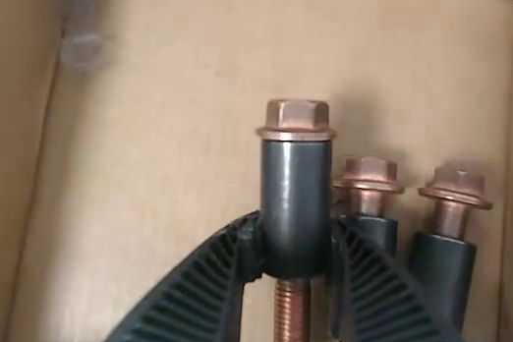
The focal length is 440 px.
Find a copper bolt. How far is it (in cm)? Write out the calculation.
Location: (455, 188)
Opposite edges: (431, 221), (478, 173)
Apparent size = √((478 - 431)² + (221 - 173)²) = 67 px
Real size ≈ 2.2 cm
Depth = focal length × real size / apparent size = 440 × 2.2 / 67 = 14.4 cm
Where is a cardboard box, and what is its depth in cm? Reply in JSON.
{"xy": [453, 40], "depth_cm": 17.0}
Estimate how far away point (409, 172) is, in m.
0.162
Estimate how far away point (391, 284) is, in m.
0.097
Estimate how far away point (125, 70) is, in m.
0.169
